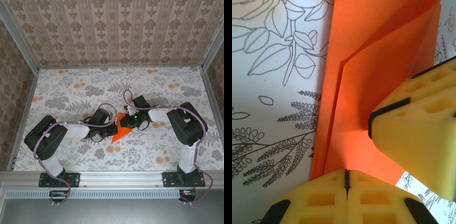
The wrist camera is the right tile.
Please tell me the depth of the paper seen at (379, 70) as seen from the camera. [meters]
Depth: 0.095 m.

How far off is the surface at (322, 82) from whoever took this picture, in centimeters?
I'd estimate 8.0 cm.

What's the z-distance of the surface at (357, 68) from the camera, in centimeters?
8.7 cm, roughly.

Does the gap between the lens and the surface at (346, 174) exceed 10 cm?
no

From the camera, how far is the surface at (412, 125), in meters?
Estimated at 0.069 m.

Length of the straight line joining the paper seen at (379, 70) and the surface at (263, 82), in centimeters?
Looks like 5.7 cm.

